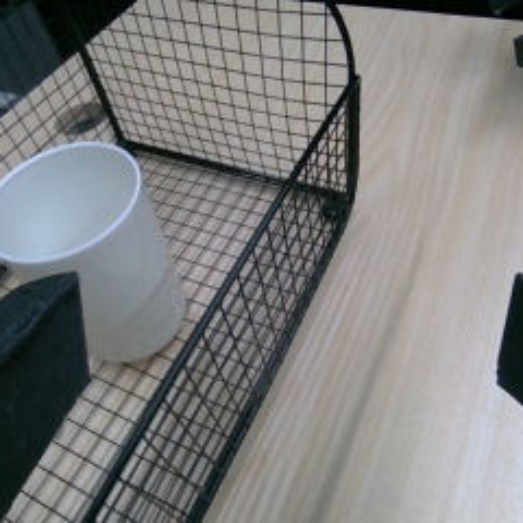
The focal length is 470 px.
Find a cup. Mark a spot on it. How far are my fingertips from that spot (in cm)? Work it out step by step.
Where the fingertips would meet: pixel (293, 288), depth ≈ 11.2 cm
Cup: pixel (88, 247), depth ≈ 18.3 cm
Forward = object depth - fingertip depth = 18.3 - 11.2 = 7.1 cm
Right of the fingertips ≈ -7.3 cm
Down from the fingertips ≈ -1.2 cm
Distance = √(forward² + right² + down²) = √(7.1² + (-7.3)² + (-1.2)²) = 10.3 cm
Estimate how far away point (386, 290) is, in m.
0.28
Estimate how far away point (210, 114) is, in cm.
41.6
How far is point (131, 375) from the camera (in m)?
0.27
